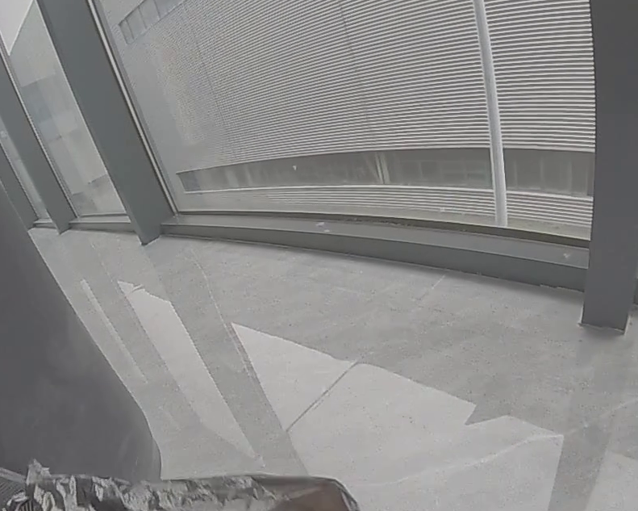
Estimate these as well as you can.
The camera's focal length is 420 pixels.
- extra depth of the spot at (69, 35) over the spot at (369, 112) (cm): 45
- proximity winner the spot at (302, 81) vs the spot at (630, 388): spot at (630, 388)
- estimated depth of the spot at (544, 426) (cm): 40
- estimated 3D distance, the spot at (630, 388) to the spot at (544, 426) (cm): 12
